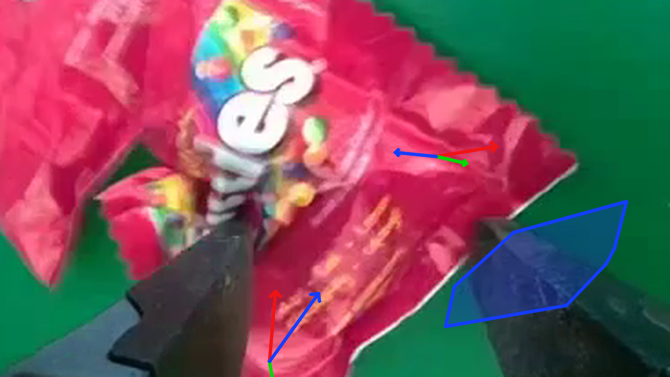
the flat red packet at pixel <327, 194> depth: 9.7 cm.
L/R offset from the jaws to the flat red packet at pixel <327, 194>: Left 1.0 cm.
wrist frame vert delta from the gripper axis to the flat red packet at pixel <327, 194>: Up 1.5 cm.
